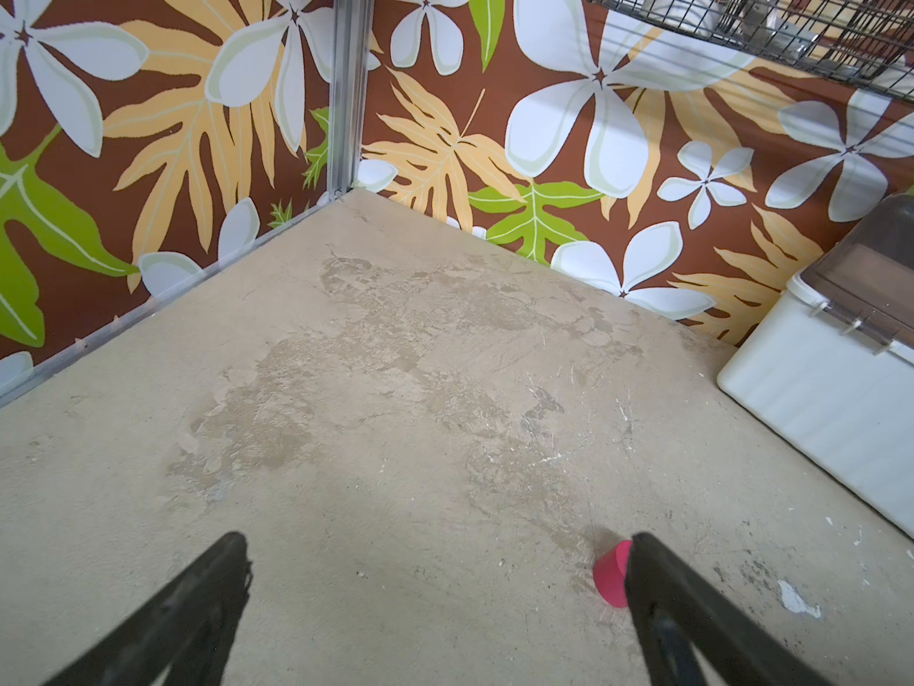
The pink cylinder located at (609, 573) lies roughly 22 cm from the fingertips.
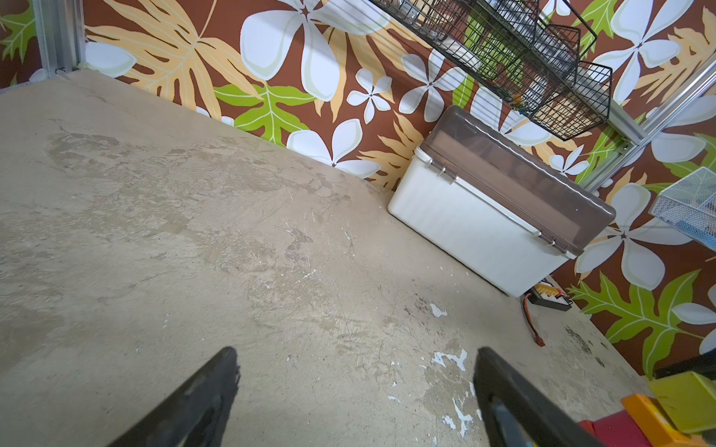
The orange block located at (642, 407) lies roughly 25 cm from the fingertips.
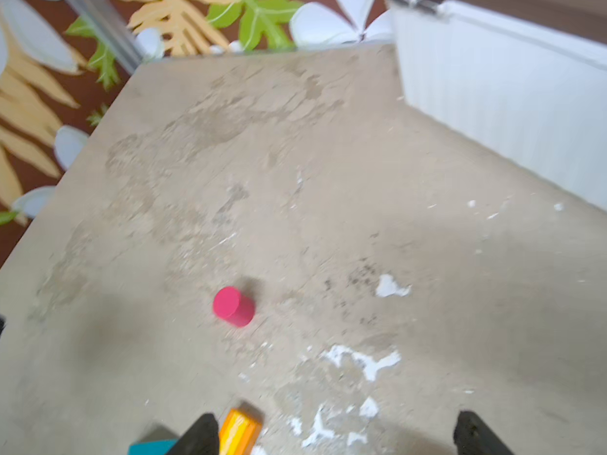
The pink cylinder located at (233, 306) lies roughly 23 cm from the fingertips.
